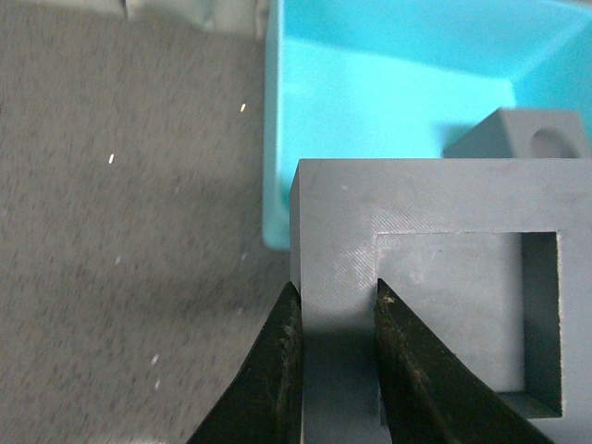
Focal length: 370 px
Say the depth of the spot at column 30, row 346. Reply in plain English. The spot at column 30, row 346 has a depth from the camera of 24.4 centimeters.
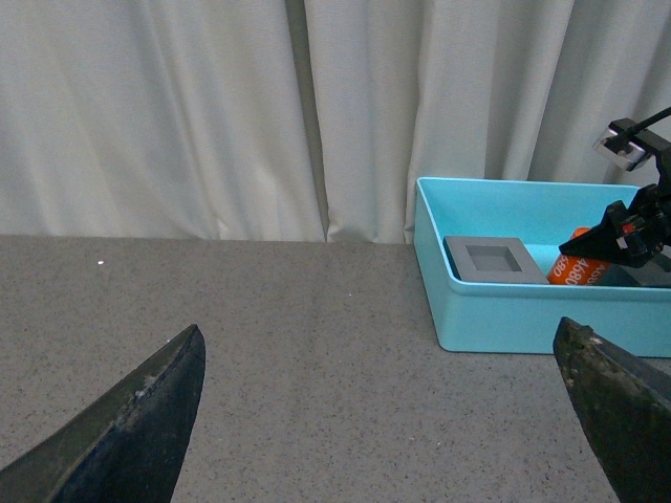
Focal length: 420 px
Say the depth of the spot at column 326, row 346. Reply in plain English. The spot at column 326, row 346 has a depth from the camera of 45.8 centimeters.
